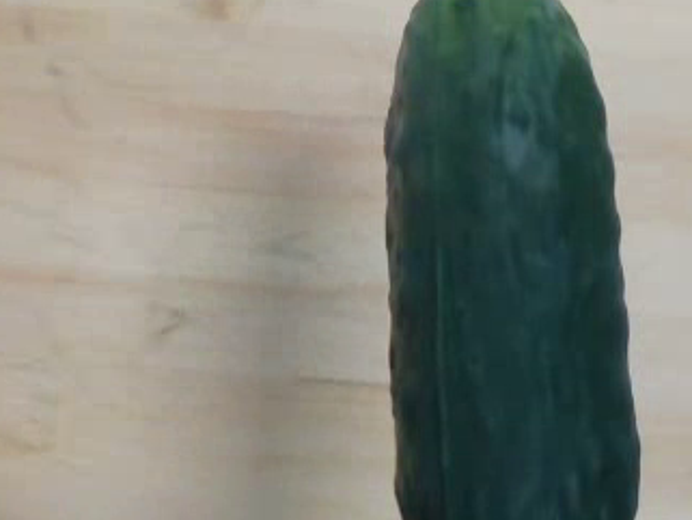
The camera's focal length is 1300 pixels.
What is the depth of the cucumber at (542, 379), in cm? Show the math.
Physical span ≈ 3.5 cm
Edge pixels: (393, 386), (628, 376)
Apparent span = sqrt((628 - 393)^2 + (386 - 376)^2) = 235 px
Depth = focal length * physical span / apparent span = 1300 * 3.5 / 235 = 19.4 cm
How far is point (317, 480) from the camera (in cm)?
32.2
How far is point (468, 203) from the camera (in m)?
0.19
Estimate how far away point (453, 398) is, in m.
0.19
